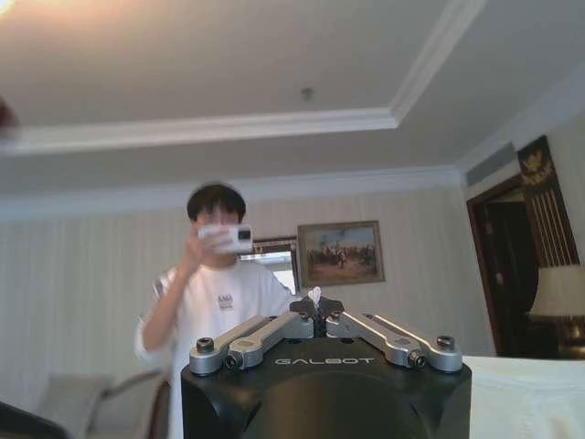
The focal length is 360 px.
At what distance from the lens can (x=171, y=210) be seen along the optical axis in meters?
3.49

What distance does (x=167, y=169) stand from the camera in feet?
10.12

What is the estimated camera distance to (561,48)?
2.02 metres

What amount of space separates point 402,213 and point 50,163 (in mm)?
3103

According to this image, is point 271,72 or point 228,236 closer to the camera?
point 228,236

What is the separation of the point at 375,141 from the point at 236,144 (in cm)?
113.8

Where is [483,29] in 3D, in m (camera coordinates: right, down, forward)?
(0.958, -0.983, 1.799)

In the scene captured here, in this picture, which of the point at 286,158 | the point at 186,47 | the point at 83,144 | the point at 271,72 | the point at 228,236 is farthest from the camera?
the point at 286,158

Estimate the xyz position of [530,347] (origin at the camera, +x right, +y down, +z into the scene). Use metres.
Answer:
(2.083, 1.087, 3.144)

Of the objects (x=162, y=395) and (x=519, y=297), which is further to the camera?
(x=519, y=297)

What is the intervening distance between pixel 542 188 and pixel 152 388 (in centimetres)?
346.6

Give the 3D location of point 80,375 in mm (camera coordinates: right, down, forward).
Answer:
(-1860, 1317, 3116)

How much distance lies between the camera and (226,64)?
6.645 feet

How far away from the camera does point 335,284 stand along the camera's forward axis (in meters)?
3.42

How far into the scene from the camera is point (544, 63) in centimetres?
213.9

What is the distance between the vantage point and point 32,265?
10.823 ft

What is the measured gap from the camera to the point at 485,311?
11.309 ft

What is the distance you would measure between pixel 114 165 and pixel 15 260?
1449 mm

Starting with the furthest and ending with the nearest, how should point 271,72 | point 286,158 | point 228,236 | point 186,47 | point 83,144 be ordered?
point 286,158
point 83,144
point 271,72
point 186,47
point 228,236

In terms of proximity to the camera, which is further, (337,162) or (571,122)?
(337,162)

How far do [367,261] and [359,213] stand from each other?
0.48 metres

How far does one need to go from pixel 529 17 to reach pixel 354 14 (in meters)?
0.86

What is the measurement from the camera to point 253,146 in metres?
2.83
